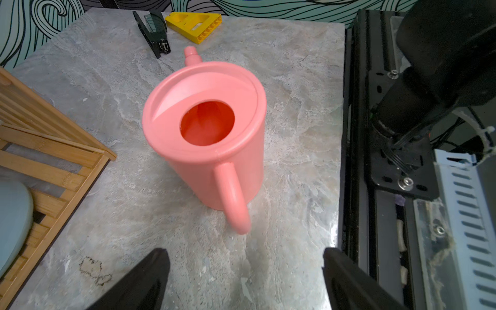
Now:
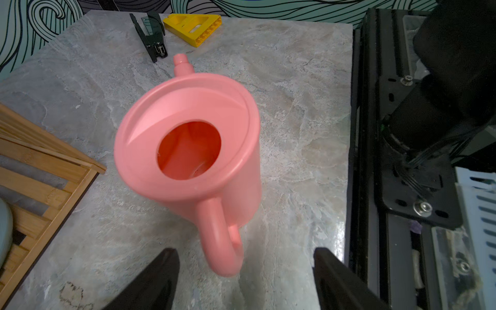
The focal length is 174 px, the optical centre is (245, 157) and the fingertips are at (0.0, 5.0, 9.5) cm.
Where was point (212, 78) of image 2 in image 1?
[224, 65]
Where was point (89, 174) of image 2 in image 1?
[102, 160]
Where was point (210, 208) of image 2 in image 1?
[227, 171]
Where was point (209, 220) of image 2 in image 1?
[225, 180]
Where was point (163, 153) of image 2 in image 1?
[183, 128]
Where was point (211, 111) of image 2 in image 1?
[225, 93]
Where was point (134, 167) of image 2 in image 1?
[162, 137]
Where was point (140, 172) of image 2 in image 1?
[167, 141]
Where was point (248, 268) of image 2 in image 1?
[253, 239]
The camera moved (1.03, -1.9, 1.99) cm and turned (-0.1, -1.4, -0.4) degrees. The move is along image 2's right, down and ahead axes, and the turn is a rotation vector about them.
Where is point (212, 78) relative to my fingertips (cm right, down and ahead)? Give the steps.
Match in image 1: (224, 65)
Lens distortion: small
Without the rotation = (224, 65) rotated by (0.1, 1.4, 0.4) degrees = (229, 65)
Disparity in x = 229 - 212 = 17 px
Pixels from centre = 229 - 245 = -16 px
Depth = (focal length * move right - pixels from centre * move ahead) / disparity = (174 * 1.03 - (-16) * 1.99) / 17 = (179.22 - (-31.84)) / 17 = 211.06 / 17 = 12.4 cm
Right of the camera ~ -2.3 cm
Down from the camera ~ -5.3 cm
From the fingertips = (right, down, depth) - fingertips = (-2.3, -5.3, 12.4) - (0.0, 5.0, 9.5) = (-2.3, -10.3, 2.9) cm
Would closing now pinch that exact spot? no
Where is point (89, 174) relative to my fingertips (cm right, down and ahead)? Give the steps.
Match in image 1: (102, 160)
Lens distortion: small
Without the rotation = (102, 160) rotated by (0.1, 1.4, 0.4) degrees = (109, 159)
Disparity in x = 109 - 89 = 20 px
Pixels from centre = 109 - 245 = -136 px
Depth = (focal length * move right - pixels from centre * move ahead) / disparity = (174 * 1.03 - (-136) * 1.99) / 20 = (179.22 - (-270.64)) / 20 = 449.86 / 20 = 22.5 cm
Right of the camera ~ -20.1 cm
Down from the camera ~ 2.0 cm
From the fingertips = (right, down, depth) - fingertips = (-20.1, 2.0, 22.5) - (0.0, 5.0, 9.5) = (-20.1, -3.0, 13.0) cm
Would closing now pinch that exact spot? no
